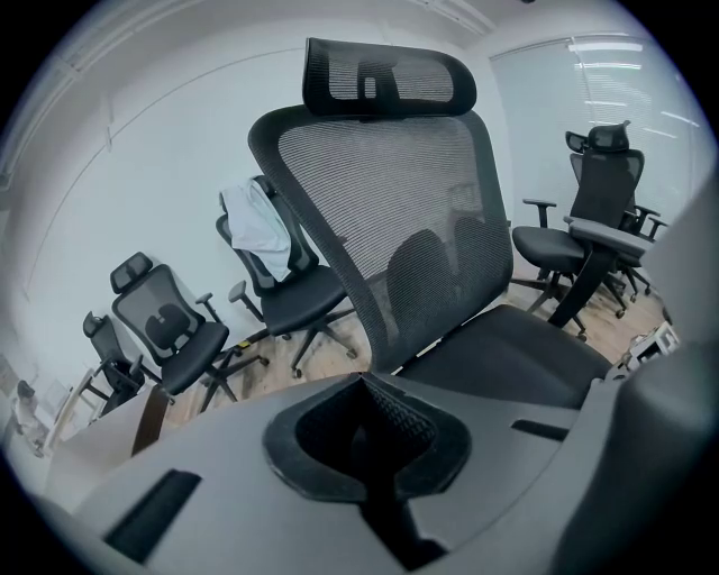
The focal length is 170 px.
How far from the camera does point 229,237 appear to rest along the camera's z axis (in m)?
0.829

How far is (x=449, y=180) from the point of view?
0.277 m

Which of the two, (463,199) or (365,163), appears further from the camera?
(463,199)

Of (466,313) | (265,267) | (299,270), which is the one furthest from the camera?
(299,270)

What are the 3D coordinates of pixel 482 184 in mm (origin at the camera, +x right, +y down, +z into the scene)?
(279, -239, 298)

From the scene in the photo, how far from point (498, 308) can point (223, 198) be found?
4.599 feet

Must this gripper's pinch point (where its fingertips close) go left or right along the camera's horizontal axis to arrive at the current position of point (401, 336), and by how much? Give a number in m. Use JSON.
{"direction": "right", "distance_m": 0.069}

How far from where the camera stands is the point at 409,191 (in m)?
0.260

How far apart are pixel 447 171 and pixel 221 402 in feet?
5.394

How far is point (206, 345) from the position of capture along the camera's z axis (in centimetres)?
74.7

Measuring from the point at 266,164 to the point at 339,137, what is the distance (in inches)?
4.78

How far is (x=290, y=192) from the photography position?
8.10 inches

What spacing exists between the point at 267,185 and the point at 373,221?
1.029m

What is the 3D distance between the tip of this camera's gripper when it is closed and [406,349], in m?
0.227

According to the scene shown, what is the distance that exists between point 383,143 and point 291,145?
151 millimetres

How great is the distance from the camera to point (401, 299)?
28.6 centimetres

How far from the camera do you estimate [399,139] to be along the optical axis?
239 millimetres

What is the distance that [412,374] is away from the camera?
37.4 centimetres

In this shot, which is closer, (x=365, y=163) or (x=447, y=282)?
(x=365, y=163)

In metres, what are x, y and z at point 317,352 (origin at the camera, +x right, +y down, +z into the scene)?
(-0.276, 0.411, 1.067)

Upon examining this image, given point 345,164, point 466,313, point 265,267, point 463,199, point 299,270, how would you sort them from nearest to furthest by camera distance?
1. point 345,164
2. point 463,199
3. point 466,313
4. point 265,267
5. point 299,270

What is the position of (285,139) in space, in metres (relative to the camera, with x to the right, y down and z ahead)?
(-0.109, -0.224, 0.192)

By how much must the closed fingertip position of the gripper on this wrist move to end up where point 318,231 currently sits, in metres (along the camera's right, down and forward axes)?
(-0.065, -0.134, 0.116)

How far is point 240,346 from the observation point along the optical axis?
1275mm

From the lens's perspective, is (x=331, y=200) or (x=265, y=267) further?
(x=265, y=267)

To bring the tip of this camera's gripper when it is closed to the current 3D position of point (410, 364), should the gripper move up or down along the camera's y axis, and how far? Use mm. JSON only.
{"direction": "down", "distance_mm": 138}

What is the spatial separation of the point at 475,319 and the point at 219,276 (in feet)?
4.827
